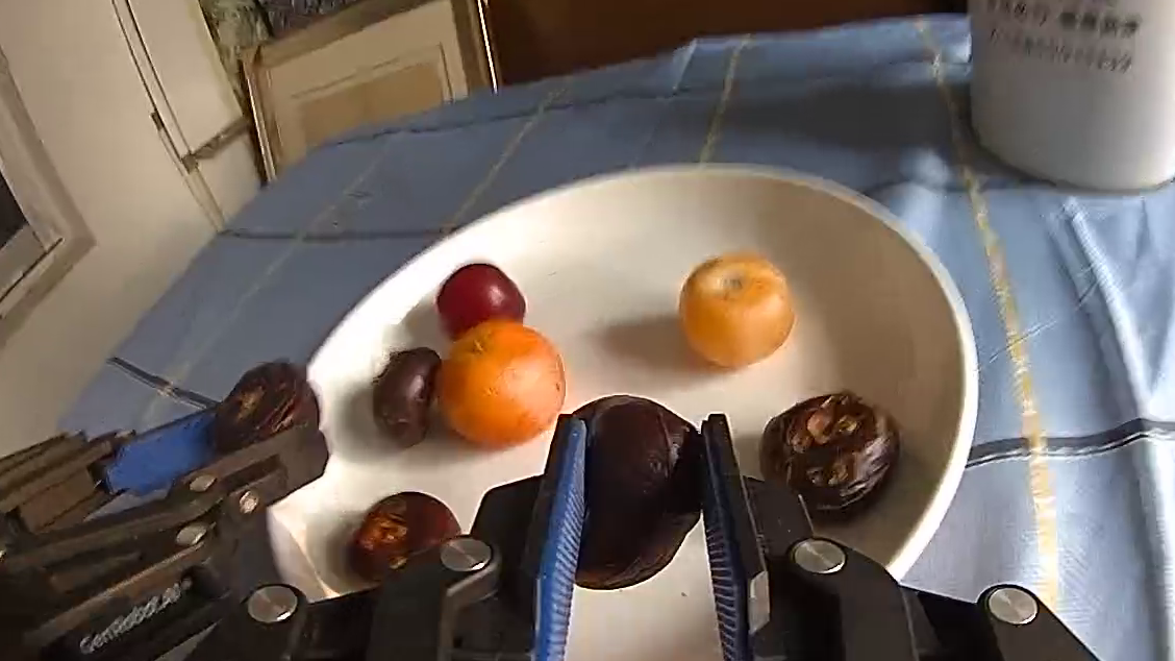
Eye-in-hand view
Counting the paler orange fruit at column 736, row 309 and the red fruit at column 481, row 293, how many lie further left in the image than the red fruit at column 481, row 293: none or one?
none

Swiping on a touchscreen showing this image from the paler orange fruit at column 736, row 309 straight over to the red fruit at column 481, row 293, would the swipe go left or right?
left

